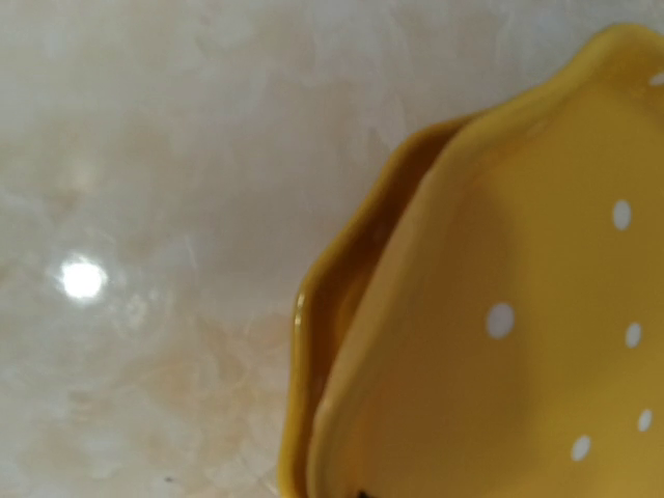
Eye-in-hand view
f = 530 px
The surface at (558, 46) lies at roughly 7.3 inches from the camera.
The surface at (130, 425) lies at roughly 5.9 inches from the camera.
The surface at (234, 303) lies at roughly 6.2 inches from the camera.
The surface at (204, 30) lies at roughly 6.4 inches from the camera.
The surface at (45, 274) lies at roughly 5.9 inches from the camera.
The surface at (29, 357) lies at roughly 5.8 inches from the camera.
